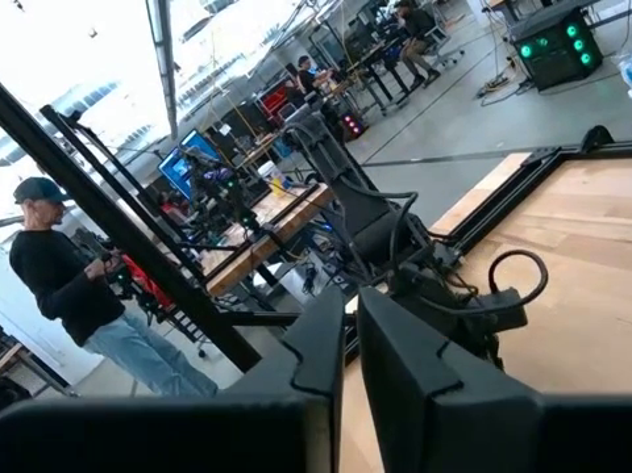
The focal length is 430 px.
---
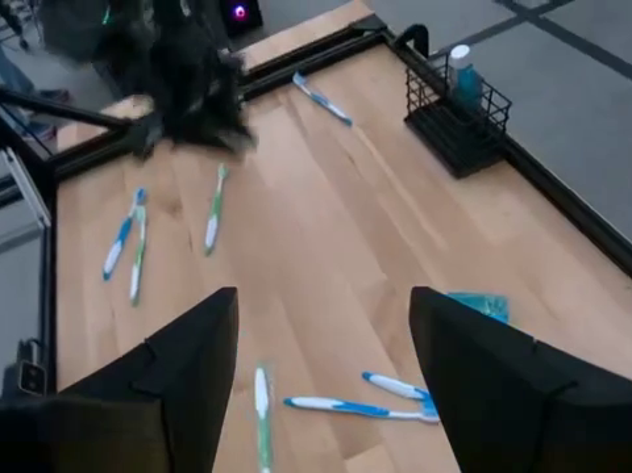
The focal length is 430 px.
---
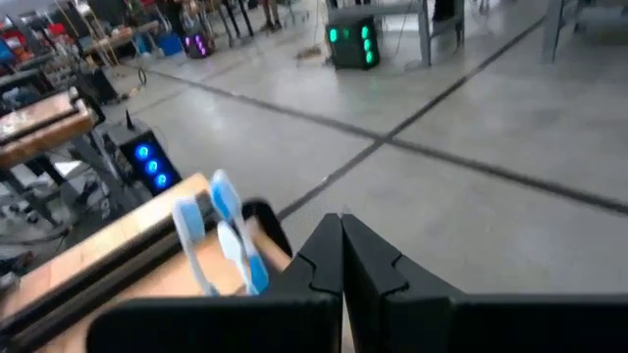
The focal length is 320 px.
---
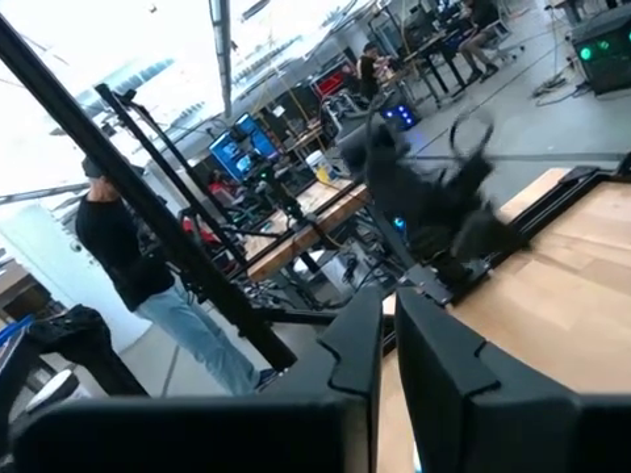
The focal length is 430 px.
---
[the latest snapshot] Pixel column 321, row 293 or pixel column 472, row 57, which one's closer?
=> Pixel column 321, row 293 sits closer.
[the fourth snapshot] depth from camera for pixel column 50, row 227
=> About 549 cm.
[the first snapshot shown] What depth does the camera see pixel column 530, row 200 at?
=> I'd say 84 cm.
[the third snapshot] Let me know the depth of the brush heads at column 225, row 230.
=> The brush heads at column 225, row 230 sits about 22 cm away.
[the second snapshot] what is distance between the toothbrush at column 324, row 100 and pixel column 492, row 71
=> I'd say 158 cm.
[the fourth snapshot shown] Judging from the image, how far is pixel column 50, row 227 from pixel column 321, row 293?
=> Close to 414 cm.
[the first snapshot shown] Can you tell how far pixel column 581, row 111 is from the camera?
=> 288 cm, roughly.
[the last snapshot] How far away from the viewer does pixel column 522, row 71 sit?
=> 526 cm.
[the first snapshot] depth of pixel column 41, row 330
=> That's 518 cm.
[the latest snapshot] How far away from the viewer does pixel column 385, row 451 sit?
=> Around 62 cm.
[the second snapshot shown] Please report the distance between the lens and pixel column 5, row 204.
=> 80 cm from the camera.
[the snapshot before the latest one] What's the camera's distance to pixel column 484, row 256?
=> It's 124 cm away.
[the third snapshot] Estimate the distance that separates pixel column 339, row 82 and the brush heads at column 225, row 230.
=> Estimated: 315 cm.
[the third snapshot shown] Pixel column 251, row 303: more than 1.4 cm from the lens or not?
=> yes
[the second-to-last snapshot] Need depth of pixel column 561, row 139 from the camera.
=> Its depth is about 164 cm.
